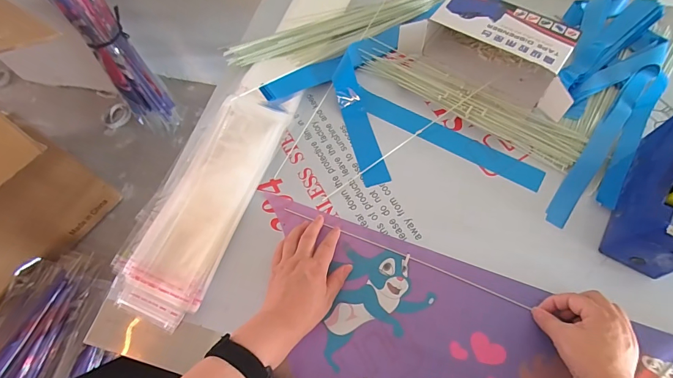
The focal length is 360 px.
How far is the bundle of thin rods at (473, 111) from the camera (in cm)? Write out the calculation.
Opposite edges: (371, 54), (578, 157)
Real span ~ 37.9 cm
Apparent span = sqrt((578 - 371)**2 + (157 - 54)**2) = 231 px
Depth = focal length * real span / apparent span = 360 * 37.9 / 231 = 59.1 cm
